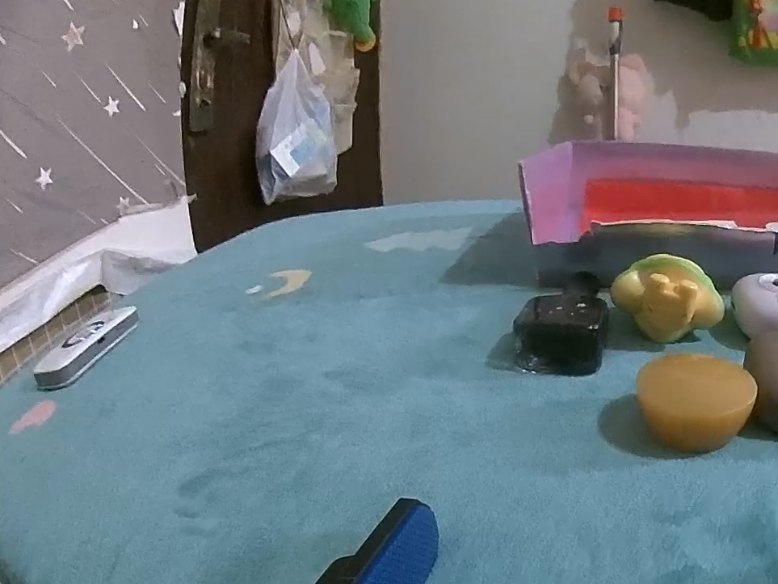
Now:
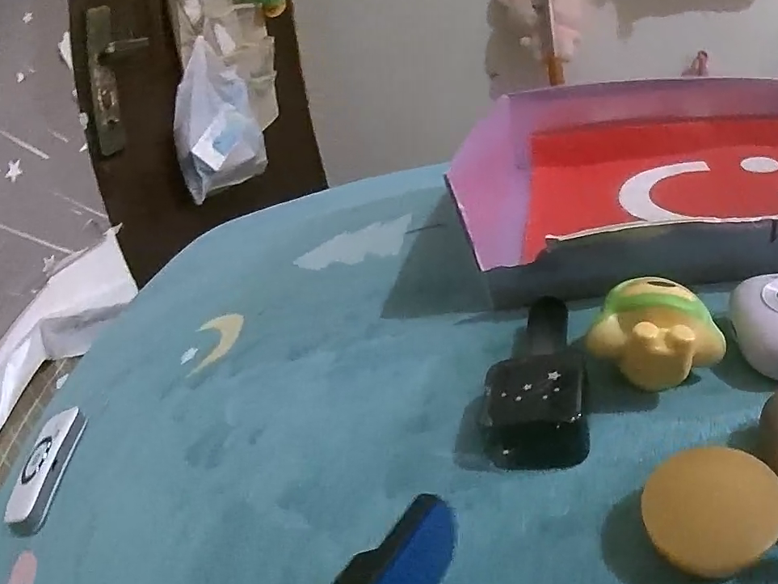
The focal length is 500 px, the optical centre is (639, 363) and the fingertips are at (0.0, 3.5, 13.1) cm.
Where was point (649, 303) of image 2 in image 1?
[664, 263]
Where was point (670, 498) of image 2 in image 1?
[660, 376]
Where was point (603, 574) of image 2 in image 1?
[596, 438]
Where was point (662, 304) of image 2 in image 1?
[675, 265]
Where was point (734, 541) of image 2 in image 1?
[707, 404]
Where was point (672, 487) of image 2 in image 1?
[661, 370]
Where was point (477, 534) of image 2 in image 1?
[495, 403]
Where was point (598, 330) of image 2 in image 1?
[622, 280]
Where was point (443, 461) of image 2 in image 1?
[476, 362]
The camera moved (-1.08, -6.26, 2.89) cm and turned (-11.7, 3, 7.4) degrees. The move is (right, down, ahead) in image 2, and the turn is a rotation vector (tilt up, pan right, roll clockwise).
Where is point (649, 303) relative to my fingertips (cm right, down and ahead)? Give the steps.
Match in image 1: (664, 263)
Lens distortion: small
Without the rotation = (664, 263) rotated by (11.7, -3, -7.4) degrees = (618, 150)
Disparity in y = 150 − 303 = -153 px
Pixels from centre = 150 − 363 = -213 px
Depth = (focal length × move down − pixels from centre × move ahead) / disparity = (500 × (-6.26) − (-213) × 2.89) / (-153) = (-3130 − (-615.57)) / (-153) = -2514.43 / (-153) = 16.4 cm
Right of the camera = (x − centre x) × depth / focal length = (649 − 639) × 16.4 / 500 = 0.3 cm
Down from the camera = (y − centre y) × depth / focal length = (303 − 363) × 16.4 / 500 = -2.0 cm
Offset = (right, down, depth) − fingertips = (0.3, -2.0, 16.4) − (0.0, 3.5, 13.1) = (0.3, -5.5, 3.3) cm
Between the fingers? no
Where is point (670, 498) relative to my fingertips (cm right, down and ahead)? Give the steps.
Match in image 1: (660, 376)
Lens distortion: small
Without the rotation = (660, 376) rotated by (11.7, -3, -7.4) degrees = (629, 272)
Disparity in y = 272 − 498 = -226 px
Pixels from centre = 272 − 363 = -91 px
Depth = (focal length × move down − pixels from centre × move ahead) / disparity = (500 × (-6.26) − (-91) × 2.89) / (-226) = (-3130 − (-262.99)) / (-226) = -2867.01 / (-226) = 12.7 cm
Right of the camera = (x − centre x) × depth / focal length = (670 − 639) × 12.7 / 500 = 0.8 cm
Down from the camera = (y − centre y) × depth / focal length = (498 − 363) × 12.7 / 500 = 3.4 cm
Offset = (right, down, depth) − fingertips = (0.8, 3.4, 12.7) − (0.0, 3.5, 13.1) = (0.8, -0.1, -0.4) cm
Between the fingers? yes
